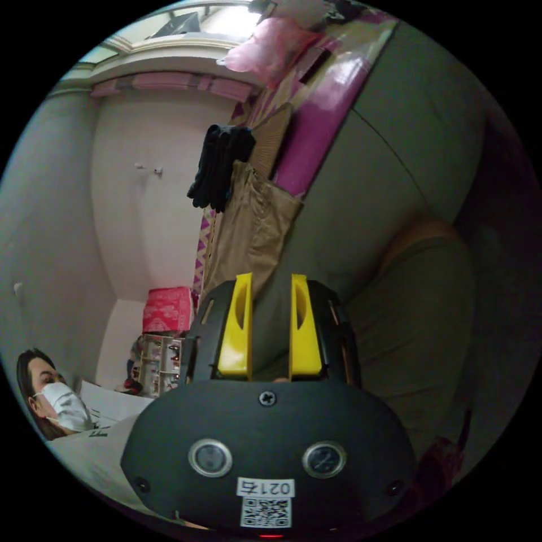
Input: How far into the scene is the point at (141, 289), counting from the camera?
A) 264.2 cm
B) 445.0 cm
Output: A
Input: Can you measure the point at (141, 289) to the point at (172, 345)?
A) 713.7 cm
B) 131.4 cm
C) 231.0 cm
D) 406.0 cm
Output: B
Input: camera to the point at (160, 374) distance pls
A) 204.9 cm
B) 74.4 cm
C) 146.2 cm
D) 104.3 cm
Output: A
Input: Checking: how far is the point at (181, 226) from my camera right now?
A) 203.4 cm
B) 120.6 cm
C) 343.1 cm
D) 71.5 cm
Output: A
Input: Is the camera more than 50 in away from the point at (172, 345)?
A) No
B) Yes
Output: B
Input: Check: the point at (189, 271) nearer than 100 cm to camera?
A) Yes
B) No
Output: B
